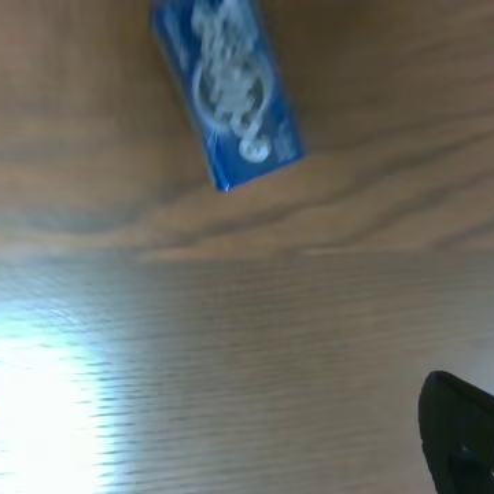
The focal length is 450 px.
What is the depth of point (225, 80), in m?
0.172
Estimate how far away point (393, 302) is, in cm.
21.9
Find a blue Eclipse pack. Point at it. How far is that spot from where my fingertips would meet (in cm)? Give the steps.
Where the fingertips would meet: pixel (196, 409), depth: about 9.5 cm
Blue Eclipse pack: pixel (209, 29), depth: about 16.9 cm
Forward = object depth - fingertip depth = 16.9 - 9.5 = 7.4 cm
Right of the fingertips: about 0.5 cm
Down from the fingertips: about -11.7 cm
Distance = sqrt(forward^2 + right^2 + down^2) = sqrt(7.4^2 + 0.5^2 + (-11.7)^2) = 13.9 cm
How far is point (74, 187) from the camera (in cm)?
19.6
